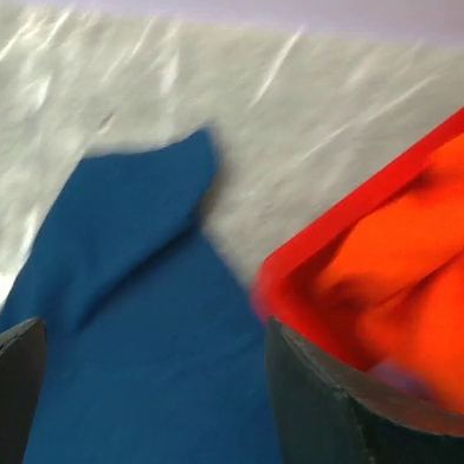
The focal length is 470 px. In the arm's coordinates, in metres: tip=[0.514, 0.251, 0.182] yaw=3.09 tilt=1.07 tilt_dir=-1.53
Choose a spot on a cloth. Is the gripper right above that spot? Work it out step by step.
Cloth: at (153, 446)
Where the gripper would land: (202, 346)
Offset right in the picture ~ -0.032 m
Offset up in the picture ~ -0.065 m
Picture right, in the arm's axes = (cos(yaw), sin(yaw)) = (cos(3.09), sin(3.09)) = (-0.999, 0.052)
Picture up, in the arm's axes = (-sin(yaw), cos(yaw)) = (-0.052, -0.999)
Move = offset right * picture right + offset up * picture up = -0.032 * (-0.999, 0.052) + (-0.065) * (-0.052, -0.999) = (0.035, 0.063) m
Target = tip + move = (0.514, 0.251) + (0.035, 0.063) = (0.549, 0.314) m
Distance to move = sqrt(0.035**2 + 0.063**2) = 0.072 m
Lined up (within 0.02 m)? 0.072 >= 0.02, so no
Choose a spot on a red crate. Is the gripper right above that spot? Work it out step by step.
Red crate: at (290, 269)
Where the gripper would land: (202, 346)
Offset right in the picture ~ 0.052 m
Offset up in the picture ~ 0.036 m
Picture right, in the arm's axes = (cos(yaw), sin(yaw)) = (cos(3.09), sin(3.09)) = (-0.999, 0.052)
Picture up, in the arm's axes = (-sin(yaw), cos(yaw)) = (-0.052, -0.999)
Move = offset right * picture right + offset up * picture up = 0.052 * (-0.999, 0.052) + 0.036 * (-0.052, -0.999) = (-0.054, -0.033) m
Target = tip + move = (0.514, 0.251) + (-0.054, -0.033) = (0.460, 0.218) m
Distance to move = sqrt((-0.054)**2 + (-0.033)**2) = 0.063 m
Lined up (within 0.02 m)? 0.063 >= 0.02, so no
